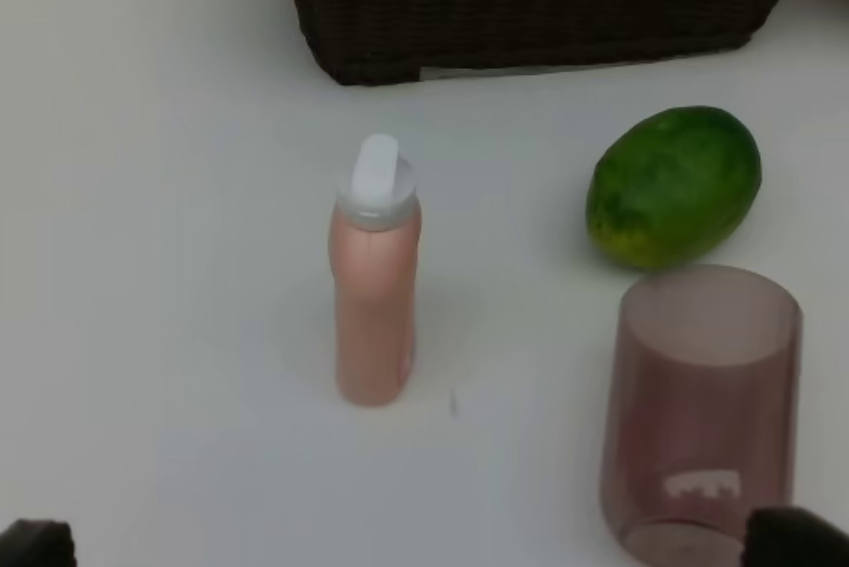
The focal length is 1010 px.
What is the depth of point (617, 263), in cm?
45.3
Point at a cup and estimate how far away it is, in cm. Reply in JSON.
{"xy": [702, 400], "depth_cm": 33.9}
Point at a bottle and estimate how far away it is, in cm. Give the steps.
Location: (376, 221)
Edges: (331, 270), (415, 270)
Size in pixels = 415 - 331 = 84 px
True size: about 2.9 cm
Distance from the camera = focal length * true size / size in pixels = 1010 * 2.9 / 84 = 34.9 cm
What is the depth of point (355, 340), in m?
0.377
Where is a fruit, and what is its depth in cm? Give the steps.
Location: (677, 183)
Edges: (607, 254), (739, 122)
Size in pixels = sqrt((739 - 607)^2 + (254 - 122)^2) = 187 px
True size: about 7.6 cm
Distance from the camera = focal length * true size / size in pixels = 1010 * 7.6 / 187 = 41.0 cm
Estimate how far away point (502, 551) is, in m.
0.371
